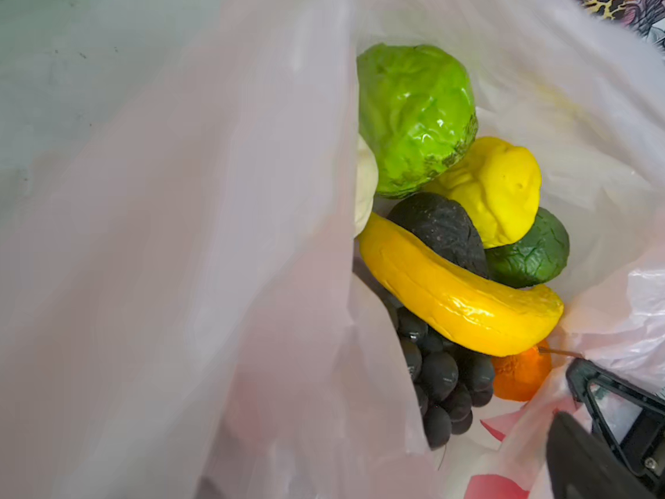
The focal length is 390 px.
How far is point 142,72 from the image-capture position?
167 mm

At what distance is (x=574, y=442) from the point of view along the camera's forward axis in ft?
0.248

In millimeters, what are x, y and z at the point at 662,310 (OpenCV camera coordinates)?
(165, 29, 175)

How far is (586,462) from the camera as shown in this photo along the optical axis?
7.2 cm

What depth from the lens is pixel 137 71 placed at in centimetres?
16.6

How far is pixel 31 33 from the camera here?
148 mm

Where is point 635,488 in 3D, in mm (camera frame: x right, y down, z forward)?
(53, 39, 64)

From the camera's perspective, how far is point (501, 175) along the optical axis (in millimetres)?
182

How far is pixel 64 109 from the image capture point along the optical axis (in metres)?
0.153

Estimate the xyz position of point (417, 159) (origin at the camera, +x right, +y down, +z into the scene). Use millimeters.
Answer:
(38, -38, 169)

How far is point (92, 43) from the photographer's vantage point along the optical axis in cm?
15.8

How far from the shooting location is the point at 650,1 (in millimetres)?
414

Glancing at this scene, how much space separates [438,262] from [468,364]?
0.055 m

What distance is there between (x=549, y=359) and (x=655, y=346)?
0.052m

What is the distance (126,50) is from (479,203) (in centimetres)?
16.4

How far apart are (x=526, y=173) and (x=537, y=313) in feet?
0.209
